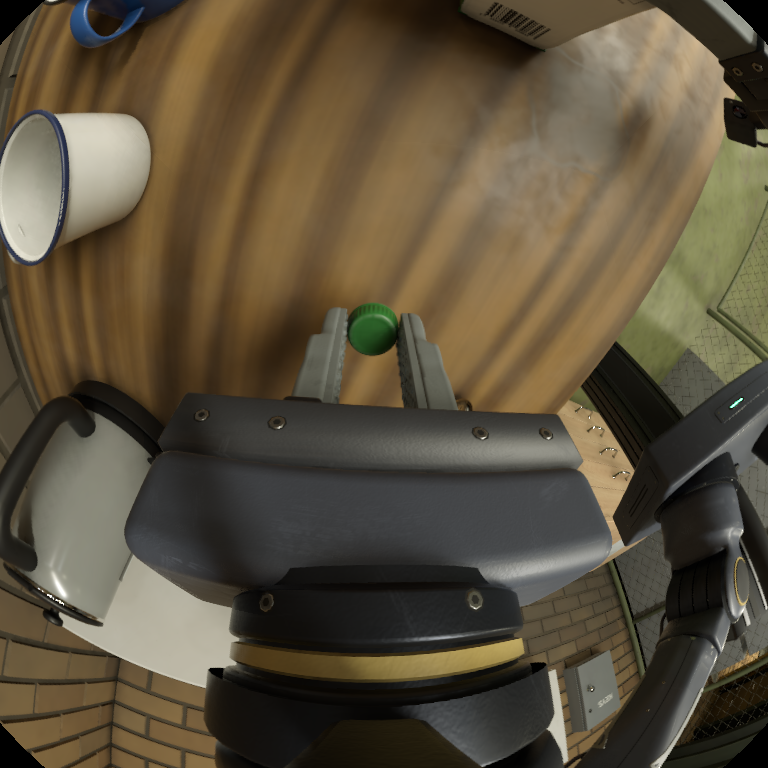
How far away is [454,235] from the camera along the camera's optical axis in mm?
171

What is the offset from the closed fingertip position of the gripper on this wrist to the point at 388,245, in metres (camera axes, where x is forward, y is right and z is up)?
(0.014, 0.009, 0.054)

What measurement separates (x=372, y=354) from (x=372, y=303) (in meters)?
0.026

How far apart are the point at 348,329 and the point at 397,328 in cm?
2.4

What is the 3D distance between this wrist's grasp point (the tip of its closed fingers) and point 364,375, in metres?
0.078

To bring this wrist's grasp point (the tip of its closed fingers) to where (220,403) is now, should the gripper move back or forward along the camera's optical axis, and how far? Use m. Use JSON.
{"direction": "back", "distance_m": 0.088}

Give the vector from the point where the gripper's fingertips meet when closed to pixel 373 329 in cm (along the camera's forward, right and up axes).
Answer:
(-1.0, 0.1, -0.3)

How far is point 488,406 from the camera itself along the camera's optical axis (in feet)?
0.854

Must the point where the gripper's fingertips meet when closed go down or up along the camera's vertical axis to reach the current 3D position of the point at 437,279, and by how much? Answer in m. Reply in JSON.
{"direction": "up", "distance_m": 0.037}

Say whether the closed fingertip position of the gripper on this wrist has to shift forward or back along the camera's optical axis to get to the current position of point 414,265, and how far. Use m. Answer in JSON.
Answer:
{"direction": "forward", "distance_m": 0.022}

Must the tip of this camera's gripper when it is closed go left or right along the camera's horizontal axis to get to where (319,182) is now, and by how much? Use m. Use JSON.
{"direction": "left", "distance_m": 0.031}

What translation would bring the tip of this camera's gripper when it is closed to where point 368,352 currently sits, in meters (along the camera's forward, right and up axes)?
(-0.002, -0.002, -0.014)

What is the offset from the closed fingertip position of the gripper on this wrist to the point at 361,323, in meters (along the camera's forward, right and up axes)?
(-0.012, -0.005, -0.001)

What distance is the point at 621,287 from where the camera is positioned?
18.7 cm

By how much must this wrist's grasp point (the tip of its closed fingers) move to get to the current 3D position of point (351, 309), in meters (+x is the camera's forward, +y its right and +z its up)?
(0.040, -0.016, 0.019)

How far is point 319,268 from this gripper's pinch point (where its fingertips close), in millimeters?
58

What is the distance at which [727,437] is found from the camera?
8.97 inches

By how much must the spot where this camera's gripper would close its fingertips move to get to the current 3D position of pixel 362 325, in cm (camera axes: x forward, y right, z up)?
(-1.1, -0.5, -0.1)

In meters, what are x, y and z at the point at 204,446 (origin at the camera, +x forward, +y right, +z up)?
(0.062, -0.041, -0.014)

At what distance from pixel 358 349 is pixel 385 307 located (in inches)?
1.01
